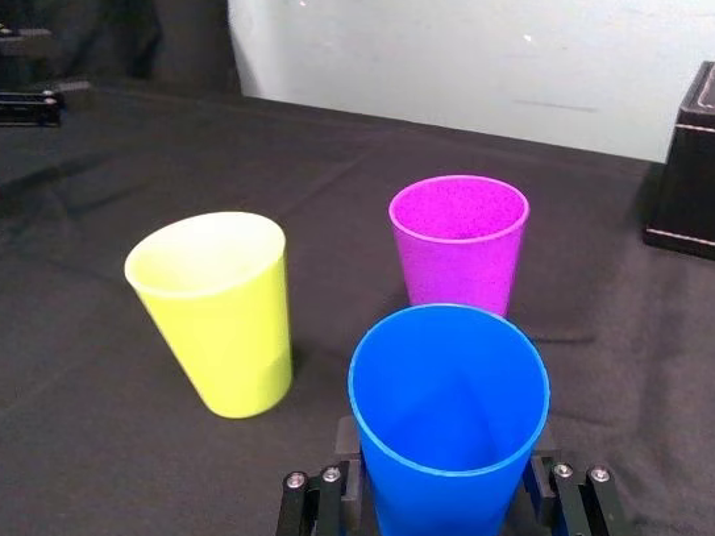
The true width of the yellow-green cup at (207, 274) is 5.5 cm.
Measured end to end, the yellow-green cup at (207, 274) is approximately 9.3 cm.
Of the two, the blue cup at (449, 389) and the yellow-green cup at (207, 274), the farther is the yellow-green cup.
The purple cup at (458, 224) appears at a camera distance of 27.9 cm.
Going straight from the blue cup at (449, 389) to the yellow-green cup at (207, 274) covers 13.5 cm.
